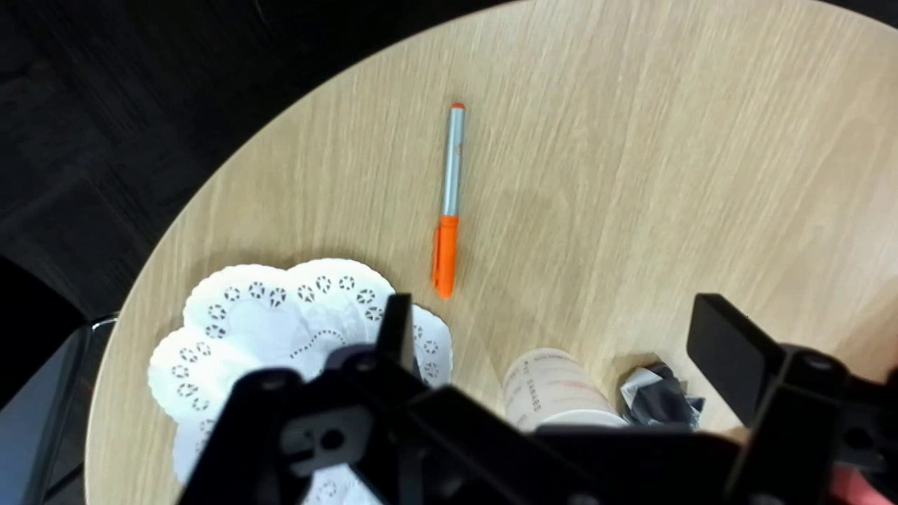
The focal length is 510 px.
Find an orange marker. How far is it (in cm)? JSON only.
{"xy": [447, 230], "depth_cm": 37.6}
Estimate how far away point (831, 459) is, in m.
0.080
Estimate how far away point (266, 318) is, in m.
0.386
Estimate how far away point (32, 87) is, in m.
1.007
